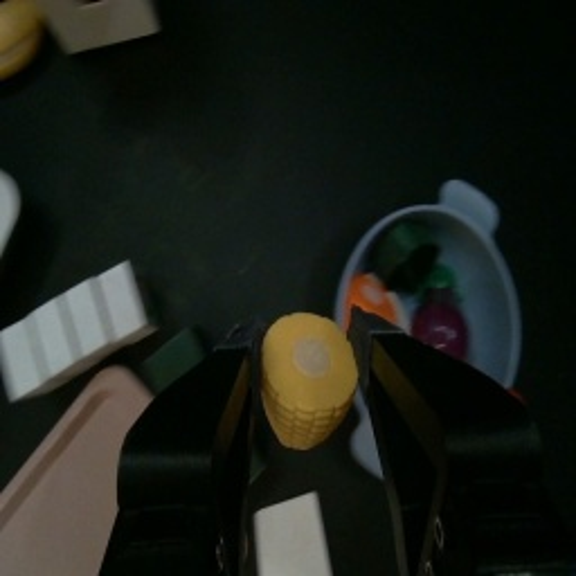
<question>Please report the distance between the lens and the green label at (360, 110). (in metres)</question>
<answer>green label not visible</answer>
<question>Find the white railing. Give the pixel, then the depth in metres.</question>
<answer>no white railing visible</answer>
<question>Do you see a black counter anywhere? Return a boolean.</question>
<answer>true</answer>
